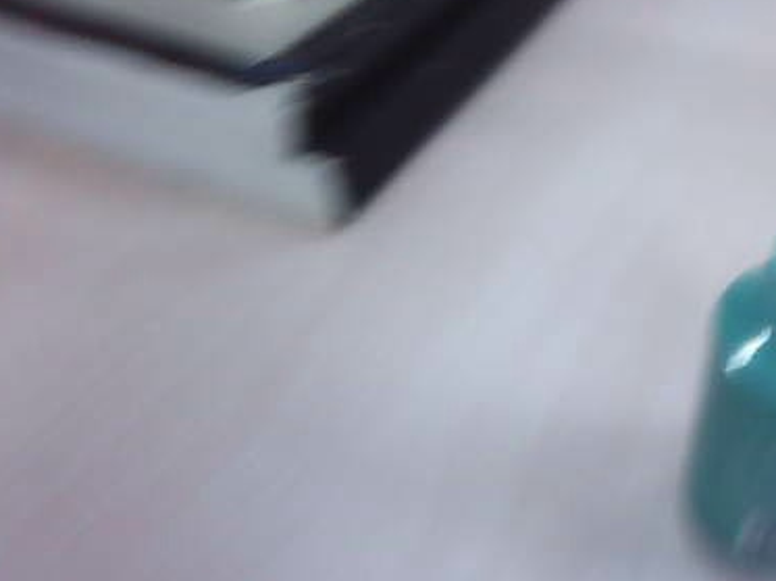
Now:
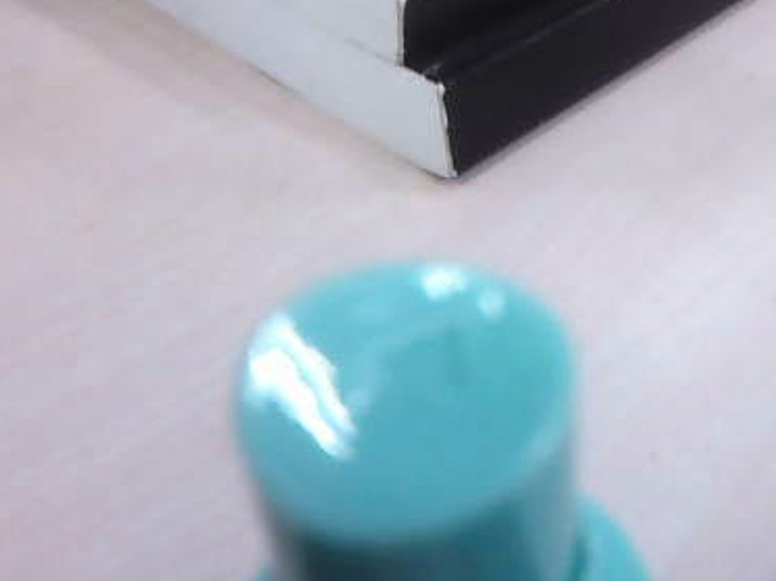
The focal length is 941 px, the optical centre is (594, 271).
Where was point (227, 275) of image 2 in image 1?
[209, 325]
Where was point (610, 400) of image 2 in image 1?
[487, 344]
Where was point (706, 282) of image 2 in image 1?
[531, 258]
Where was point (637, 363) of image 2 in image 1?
[498, 318]
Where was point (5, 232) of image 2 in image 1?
[37, 331]
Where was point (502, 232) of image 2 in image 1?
[387, 255]
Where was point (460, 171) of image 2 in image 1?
[345, 219]
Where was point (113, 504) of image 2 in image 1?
[195, 476]
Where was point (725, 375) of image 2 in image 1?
[554, 313]
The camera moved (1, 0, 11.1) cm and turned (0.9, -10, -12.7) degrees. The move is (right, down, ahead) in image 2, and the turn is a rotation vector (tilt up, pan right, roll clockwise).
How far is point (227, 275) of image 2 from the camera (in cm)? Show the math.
In image 1: (209, 325)
Lens distortion: small
With the camera's turn undone = (209, 325) rotated by (-0.9, 10, 12.7) degrees = (385, 273)
Shift in x = 385 - 227 = 158 px
Pixels from centre = 385 - 594 = -209 px
Depth = (focal length · move right - pixels from centre · move ahead) / shift = (941 · 1 - (-209) · 11.1) / 158 = (941 - (-2319.9)) / 158 = 3260.9 / 158 = 20.6 cm
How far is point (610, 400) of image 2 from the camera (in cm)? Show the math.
In image 1: (487, 344)
Lens distortion: small
With the camera's turn undone = (487, 344) rotated by (-0.9, 10, 12.7) degrees = (635, 351)
Shift in y = 351 - 400 = -49 px
Pixels from centre = 351 - 271 = 80 px
Depth = (focal length · move down - pixels from centre · move ahead) / shift = (941 · 0 - 80 · 11.1) / (-49) = (0 - 888) / (-49) = -888 / (-49) = 18.1 cm
